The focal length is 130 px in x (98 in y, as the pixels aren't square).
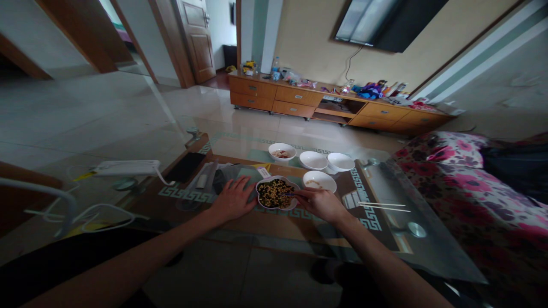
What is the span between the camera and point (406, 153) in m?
1.13

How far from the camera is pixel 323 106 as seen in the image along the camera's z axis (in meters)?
1.81

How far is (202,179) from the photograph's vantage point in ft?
2.51

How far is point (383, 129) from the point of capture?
1.93 m

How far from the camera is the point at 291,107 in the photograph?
1616mm

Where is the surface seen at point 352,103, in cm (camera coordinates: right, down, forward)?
(116.2, -98.2, 190.8)

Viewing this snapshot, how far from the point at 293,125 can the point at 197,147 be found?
4.844 feet

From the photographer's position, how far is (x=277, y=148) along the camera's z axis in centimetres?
57.9

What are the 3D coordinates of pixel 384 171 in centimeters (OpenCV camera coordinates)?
(107.9, 21.3, 127.8)

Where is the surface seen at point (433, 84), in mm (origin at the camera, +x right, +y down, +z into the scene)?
(1957, -1125, 1611)

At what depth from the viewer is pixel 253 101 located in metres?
1.59

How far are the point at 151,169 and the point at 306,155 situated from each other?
1.795ft

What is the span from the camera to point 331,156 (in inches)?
23.46

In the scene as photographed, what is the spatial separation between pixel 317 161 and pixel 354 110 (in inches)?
72.25

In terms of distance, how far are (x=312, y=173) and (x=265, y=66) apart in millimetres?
1820

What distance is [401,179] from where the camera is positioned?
1094mm
